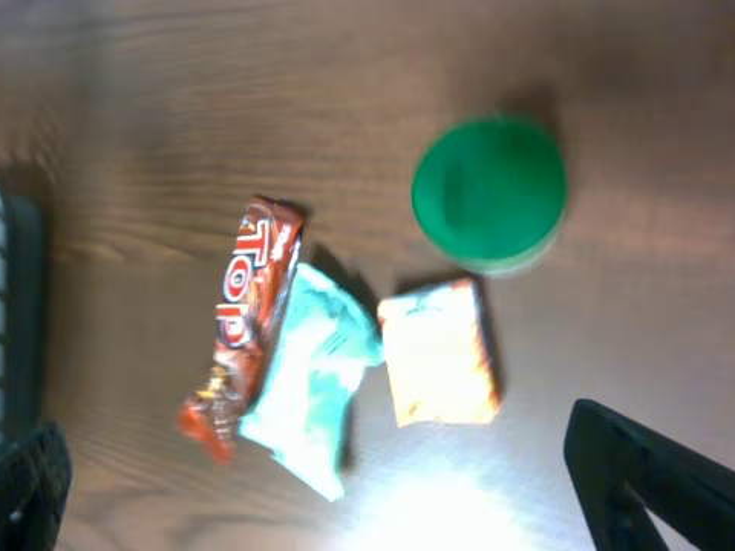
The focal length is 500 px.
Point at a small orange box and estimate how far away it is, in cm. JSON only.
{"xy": [437, 352], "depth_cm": 27.4}
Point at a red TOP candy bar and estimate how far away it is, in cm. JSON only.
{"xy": [253, 312], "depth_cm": 34.0}
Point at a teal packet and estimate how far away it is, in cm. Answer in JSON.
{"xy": [311, 368], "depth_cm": 28.9}
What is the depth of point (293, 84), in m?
0.362
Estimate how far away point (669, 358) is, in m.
0.251
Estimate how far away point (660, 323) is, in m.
0.254
